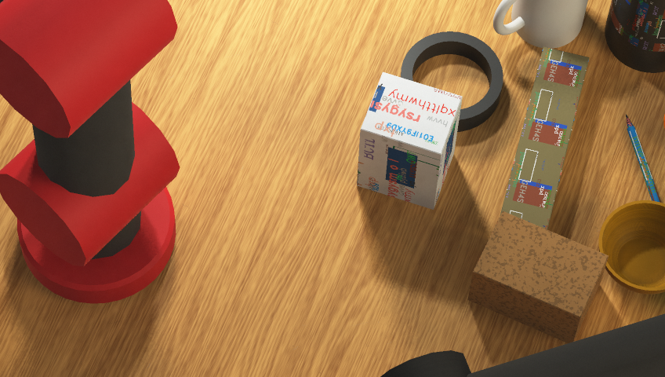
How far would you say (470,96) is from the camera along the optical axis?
2.039m

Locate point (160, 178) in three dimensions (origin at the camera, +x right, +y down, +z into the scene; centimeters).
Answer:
(-15.0, -0.9, 184.9)

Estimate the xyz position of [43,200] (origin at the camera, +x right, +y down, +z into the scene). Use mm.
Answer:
(-244, 10, 1788)

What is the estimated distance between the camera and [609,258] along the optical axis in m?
1.949

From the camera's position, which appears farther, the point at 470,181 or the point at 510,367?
the point at 470,181

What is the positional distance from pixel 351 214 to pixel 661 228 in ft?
0.944

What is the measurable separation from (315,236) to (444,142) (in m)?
0.163

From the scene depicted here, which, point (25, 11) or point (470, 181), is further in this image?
point (470, 181)

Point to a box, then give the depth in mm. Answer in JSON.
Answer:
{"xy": [545, 137], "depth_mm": 1979}

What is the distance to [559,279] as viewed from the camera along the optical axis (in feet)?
6.179

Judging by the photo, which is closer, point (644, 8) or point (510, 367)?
point (510, 367)

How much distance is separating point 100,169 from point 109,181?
0.094ft

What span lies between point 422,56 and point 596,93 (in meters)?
0.172

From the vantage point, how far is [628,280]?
1.946m

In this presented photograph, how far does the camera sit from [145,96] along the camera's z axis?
80.00 inches

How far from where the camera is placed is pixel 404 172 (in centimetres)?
193.7

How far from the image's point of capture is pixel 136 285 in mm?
1920

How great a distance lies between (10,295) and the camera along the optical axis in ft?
6.342
